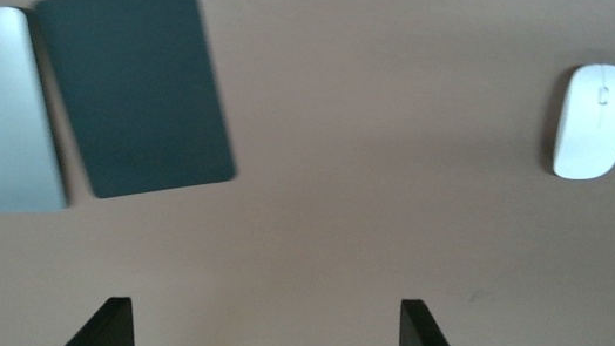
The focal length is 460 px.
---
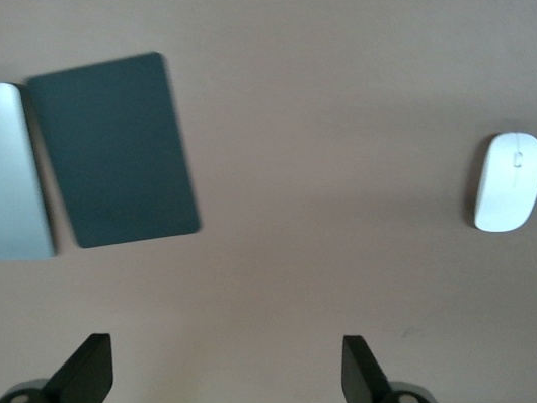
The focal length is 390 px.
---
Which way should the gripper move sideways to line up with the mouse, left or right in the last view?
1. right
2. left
1
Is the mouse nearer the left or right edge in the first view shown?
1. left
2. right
2
